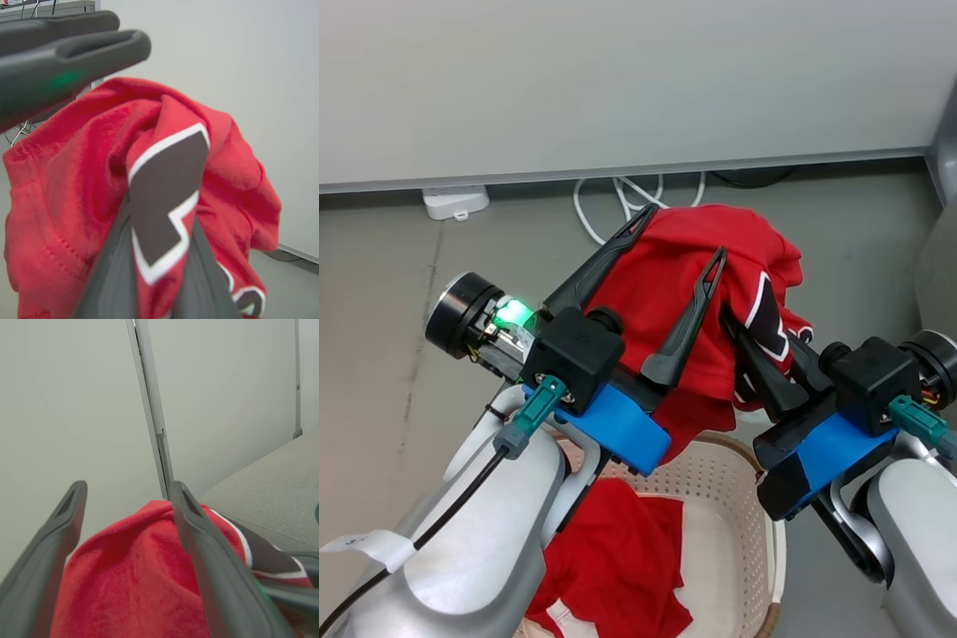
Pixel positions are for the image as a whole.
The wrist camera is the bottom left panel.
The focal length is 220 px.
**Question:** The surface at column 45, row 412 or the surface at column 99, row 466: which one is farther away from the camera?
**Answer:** surface at column 99, row 466

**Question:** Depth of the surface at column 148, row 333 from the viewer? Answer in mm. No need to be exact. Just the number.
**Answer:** 678

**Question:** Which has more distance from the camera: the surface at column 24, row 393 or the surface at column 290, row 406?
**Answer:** surface at column 290, row 406

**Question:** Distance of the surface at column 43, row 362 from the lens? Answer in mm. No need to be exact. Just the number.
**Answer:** 507

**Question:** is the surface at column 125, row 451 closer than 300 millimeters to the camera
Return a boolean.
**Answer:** False

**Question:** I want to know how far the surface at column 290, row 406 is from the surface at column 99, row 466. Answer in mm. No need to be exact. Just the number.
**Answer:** 1286

